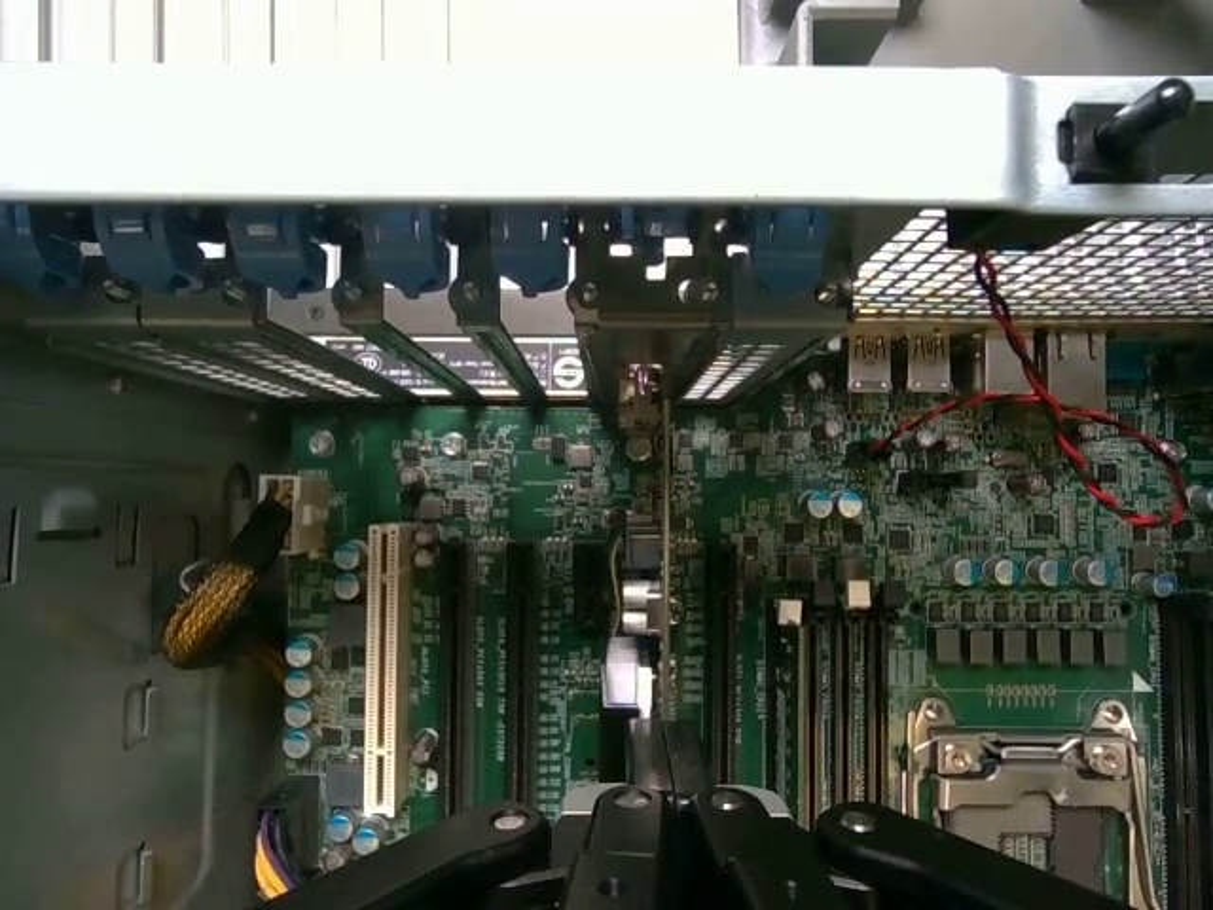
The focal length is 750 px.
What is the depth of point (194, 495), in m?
0.197
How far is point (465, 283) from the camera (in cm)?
12.7
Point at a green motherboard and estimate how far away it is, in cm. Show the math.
Location: (906, 624)
Edge pixels: (290, 580), (1158, 657)
Size in the image = √((1158 - 290)² + (657 - 580)²) = 871 px
Real size ≈ 27.5 cm
Depth = focal length × real size / size in the image = 750 × 27.5 / 871 = 23.7 cm
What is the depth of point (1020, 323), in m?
0.203
